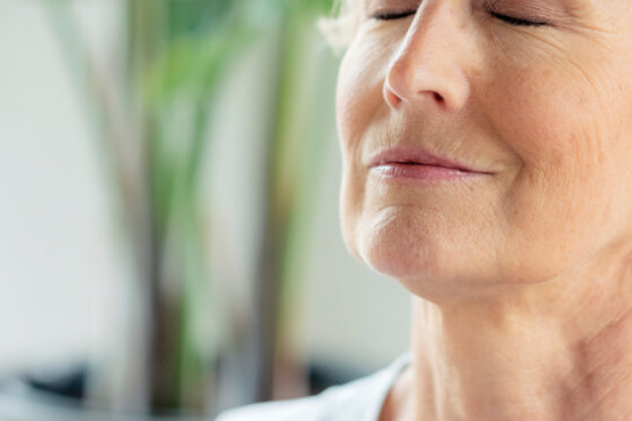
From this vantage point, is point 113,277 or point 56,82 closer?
point 113,277

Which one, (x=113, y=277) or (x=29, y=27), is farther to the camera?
(x=29, y=27)

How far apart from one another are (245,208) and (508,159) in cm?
195

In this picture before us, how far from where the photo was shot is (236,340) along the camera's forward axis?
8.02 ft

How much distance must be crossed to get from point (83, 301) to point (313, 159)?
68 centimetres

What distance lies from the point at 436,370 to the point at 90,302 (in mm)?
1943

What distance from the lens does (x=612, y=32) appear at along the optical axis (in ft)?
3.32

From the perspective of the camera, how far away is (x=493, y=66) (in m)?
1.00

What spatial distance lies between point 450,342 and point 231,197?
1.86 m

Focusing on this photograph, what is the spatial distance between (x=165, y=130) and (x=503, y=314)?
52.4 inches

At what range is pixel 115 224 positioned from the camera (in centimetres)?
230

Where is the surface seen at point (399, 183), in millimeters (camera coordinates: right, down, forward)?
(65, -22, 1007)

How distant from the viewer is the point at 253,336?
7.73 ft

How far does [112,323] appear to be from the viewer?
2347 millimetres

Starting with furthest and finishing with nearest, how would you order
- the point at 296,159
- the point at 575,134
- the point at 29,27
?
1. the point at 29,27
2. the point at 296,159
3. the point at 575,134

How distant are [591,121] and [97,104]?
1410 mm

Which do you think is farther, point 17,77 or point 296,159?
point 17,77

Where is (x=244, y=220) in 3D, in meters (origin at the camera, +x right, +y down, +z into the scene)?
(-0.16, 0.02, 2.92)

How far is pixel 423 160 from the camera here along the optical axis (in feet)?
3.29

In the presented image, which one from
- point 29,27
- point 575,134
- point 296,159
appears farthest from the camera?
point 29,27

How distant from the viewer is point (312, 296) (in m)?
2.98

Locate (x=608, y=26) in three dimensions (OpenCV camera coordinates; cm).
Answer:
(23, -14, 101)

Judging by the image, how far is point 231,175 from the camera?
2.92m
